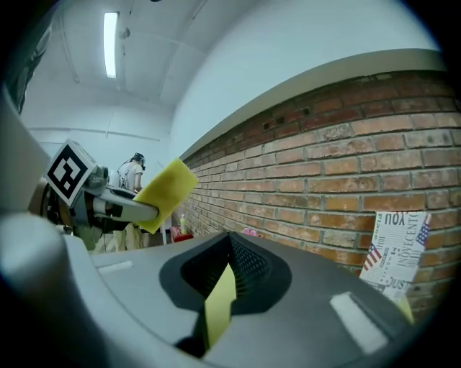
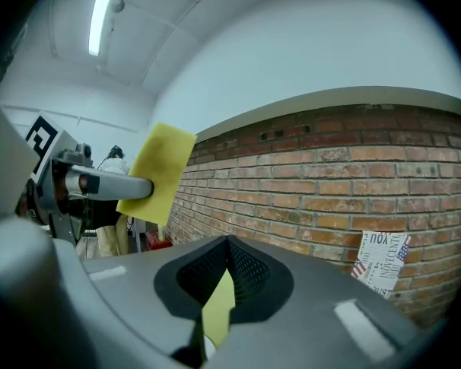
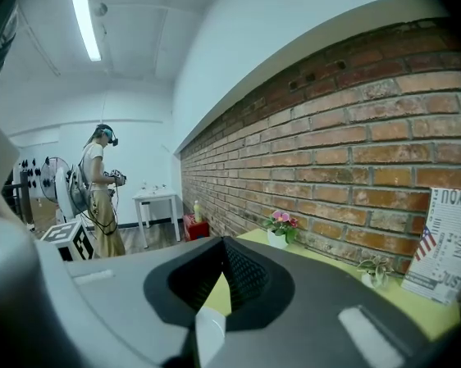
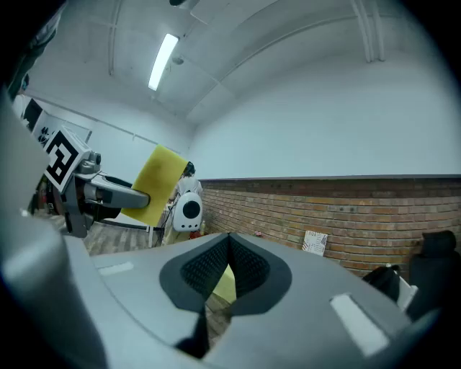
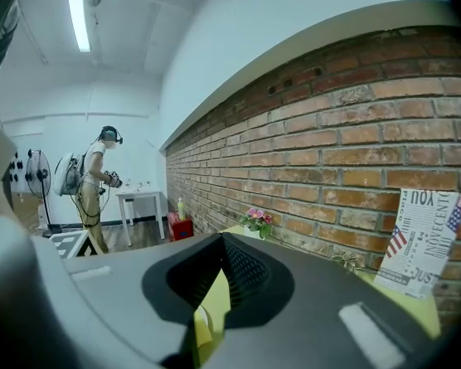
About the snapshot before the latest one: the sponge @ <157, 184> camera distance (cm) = 17.0
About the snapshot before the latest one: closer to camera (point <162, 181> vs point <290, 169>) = point <162, 181>
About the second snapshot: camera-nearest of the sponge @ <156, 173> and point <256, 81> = sponge @ <156, 173>
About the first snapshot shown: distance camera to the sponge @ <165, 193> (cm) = 19.2
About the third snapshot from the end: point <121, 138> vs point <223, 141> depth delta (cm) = 92.8
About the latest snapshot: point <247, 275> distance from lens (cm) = 7.8
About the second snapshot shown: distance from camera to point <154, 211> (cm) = 12.9
